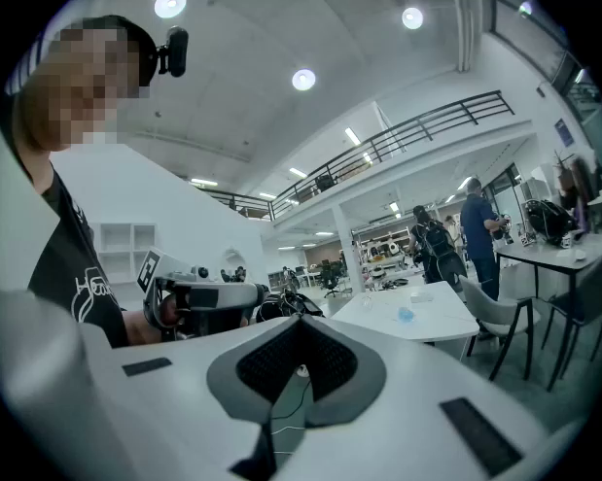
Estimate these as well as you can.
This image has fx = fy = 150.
The distance between the lens and the spot at (301, 120) is 3.7 metres.
The camera sees the spot at (258, 257) at a depth of 2.6 metres.
Along the camera's viewing axis, the spot at (386, 276) is 3.0 metres out.
In terms of distance to the camera, between the spot at (232, 119) and the spot at (228, 299) the larger belongs to the spot at (232, 119).
The spot at (268, 114) appears at a camera distance of 3.5 metres.
The z-distance from the camera to the spot at (393, 207) is 4.2 metres.
